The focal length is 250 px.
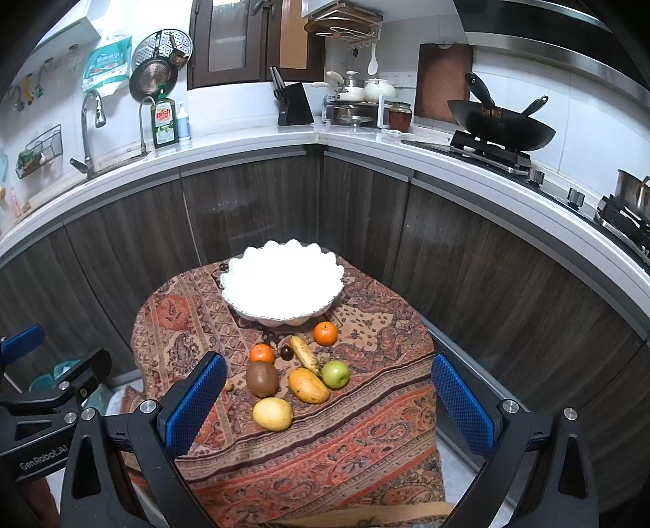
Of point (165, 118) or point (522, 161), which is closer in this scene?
point (522, 161)

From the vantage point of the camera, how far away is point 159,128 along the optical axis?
2.358 ft

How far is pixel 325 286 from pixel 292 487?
44.3 cm

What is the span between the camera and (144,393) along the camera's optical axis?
35.4cm

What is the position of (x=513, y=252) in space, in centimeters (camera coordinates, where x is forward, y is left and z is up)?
(35.7, -33.0, 4.8)

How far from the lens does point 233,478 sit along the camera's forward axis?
0.261m

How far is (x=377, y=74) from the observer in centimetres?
96.6

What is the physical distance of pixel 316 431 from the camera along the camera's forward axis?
345mm

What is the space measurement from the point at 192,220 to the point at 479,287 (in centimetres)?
76.6

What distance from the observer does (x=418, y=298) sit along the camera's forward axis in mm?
615

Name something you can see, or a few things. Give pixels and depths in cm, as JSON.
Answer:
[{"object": "lemon", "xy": [272, 413], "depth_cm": 32.8}, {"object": "green apple", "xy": [336, 373], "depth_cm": 39.9}, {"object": "white scalloped bowl", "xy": [234, 280], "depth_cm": 57.6}, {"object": "mango", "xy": [308, 385], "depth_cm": 38.6}, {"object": "patterned cloth", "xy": [358, 443], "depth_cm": 32.2}, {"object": "kiwi", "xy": [262, 379], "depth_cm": 37.8}]

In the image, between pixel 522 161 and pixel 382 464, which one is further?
pixel 522 161

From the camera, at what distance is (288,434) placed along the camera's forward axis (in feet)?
1.106

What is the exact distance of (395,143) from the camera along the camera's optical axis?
0.529 metres

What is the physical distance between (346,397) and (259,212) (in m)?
0.614

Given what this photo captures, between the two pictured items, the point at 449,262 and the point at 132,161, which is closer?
the point at 449,262

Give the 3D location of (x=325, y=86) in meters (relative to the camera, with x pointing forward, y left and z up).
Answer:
(0.974, 0.016, 0.954)

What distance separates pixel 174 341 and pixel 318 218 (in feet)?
2.133
